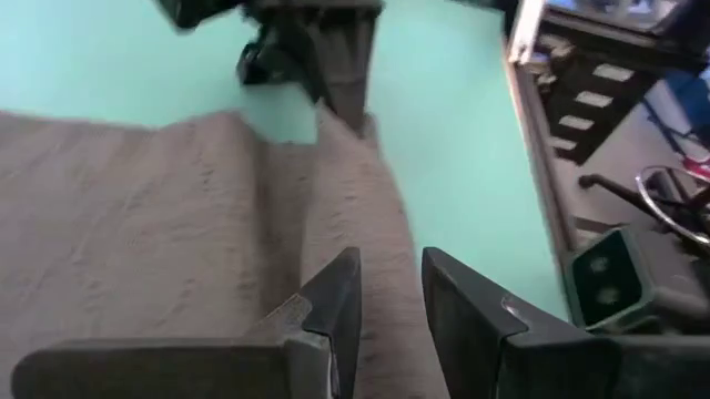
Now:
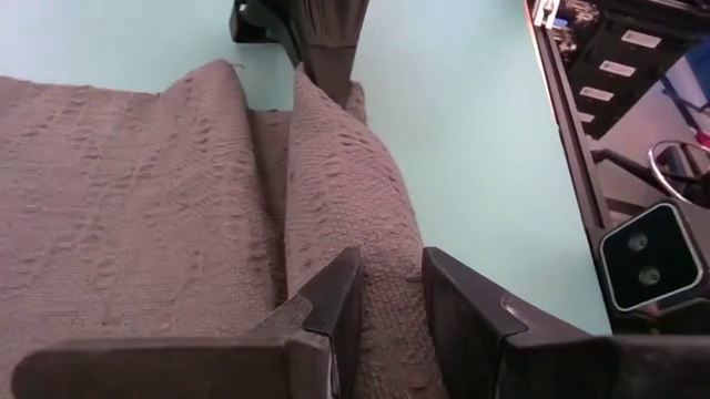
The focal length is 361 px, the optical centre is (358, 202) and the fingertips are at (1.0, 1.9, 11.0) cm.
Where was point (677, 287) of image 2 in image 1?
[628, 305]
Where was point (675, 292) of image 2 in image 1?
[629, 310]
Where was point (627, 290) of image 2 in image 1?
[590, 309]
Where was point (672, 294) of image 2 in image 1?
[628, 312]
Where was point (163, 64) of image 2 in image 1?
[170, 101]
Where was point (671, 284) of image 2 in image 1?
[626, 303]
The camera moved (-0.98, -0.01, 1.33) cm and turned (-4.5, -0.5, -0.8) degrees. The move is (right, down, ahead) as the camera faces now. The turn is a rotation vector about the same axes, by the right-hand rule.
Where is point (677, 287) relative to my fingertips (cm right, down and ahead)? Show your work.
Same point in image 1: (628, 305)
Lens distortion: small
Without the rotation = (628, 305) rotated by (4.5, 0.5, 0.8) degrees = (626, 279)
Parallax in x = 626 − 677 = -51 px
Pixels from centre = 626 − 358 = 268 px
Depth = (focal length × move right − pixels from centre × move ahead) ÷ parallax = (361 × (-0.98) − 268 × 1.33) ÷ (-51) = (-353.78 − 356.44) ÷ (-51) = -710.22 ÷ (-51) = 13.9 cm
Right of the camera ≈ 12.5 cm
Down from the camera ≈ 3.3 cm
Offset = (right, down, depth) − fingertips = (12.5, 3.3, 13.9) − (1.0, 1.9, 11.0) = (11.5, 1.4, 2.9) cm
Would the fingertips close on that exact spot? no
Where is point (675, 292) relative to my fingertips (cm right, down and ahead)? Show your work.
Same point in image 1: (629, 310)
Lens distortion: small
Without the rotation = (629, 310) rotated by (4.5, 0.5, 0.8) degrees = (627, 284)
Parallax in x = 627 − 675 = -48 px
Pixels from centre = 627 − 358 = 269 px
Depth = (focal length × move right − pixels from centre × move ahead) ÷ parallax = (361 × (-0.98) − 269 × 1.33) ÷ (-48) = (-353.78 − 357.77) ÷ (-48) = -711.55 ÷ (-48) = 14.8 cm
Right of the camera ≈ 13.2 cm
Down from the camera ≈ 3.7 cm
Offset = (right, down, depth) − fingertips = (13.2, 3.7, 14.8) − (1.0, 1.9, 11.0) = (12.2, 1.8, 3.8) cm
Would the fingertips close on that exact spot? no
